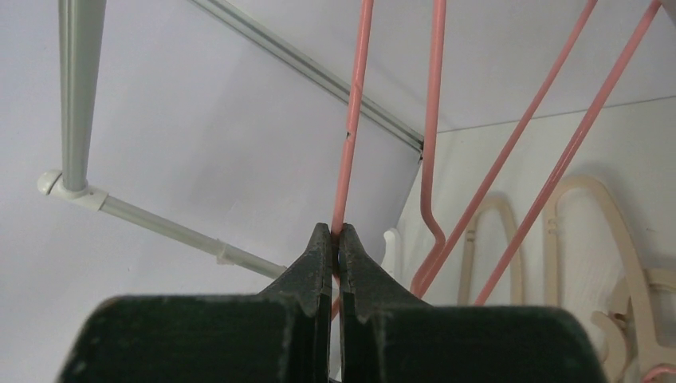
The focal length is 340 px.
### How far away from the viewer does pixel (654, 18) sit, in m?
0.35 metres

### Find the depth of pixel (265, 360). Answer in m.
0.03 metres

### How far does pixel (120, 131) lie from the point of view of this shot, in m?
0.60 metres

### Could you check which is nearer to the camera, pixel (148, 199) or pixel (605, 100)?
Pixel (605, 100)

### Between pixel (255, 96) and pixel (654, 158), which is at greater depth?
Pixel (255, 96)

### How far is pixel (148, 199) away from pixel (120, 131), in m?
0.13 metres

